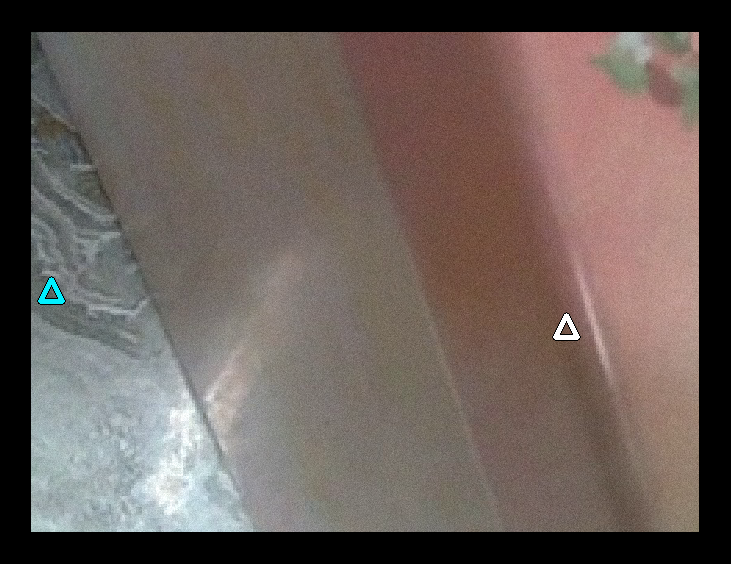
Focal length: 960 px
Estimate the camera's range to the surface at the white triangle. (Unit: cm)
~6.4 cm

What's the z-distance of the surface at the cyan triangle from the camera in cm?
~12.1 cm

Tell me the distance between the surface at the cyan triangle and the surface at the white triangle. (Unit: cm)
~7.6 cm

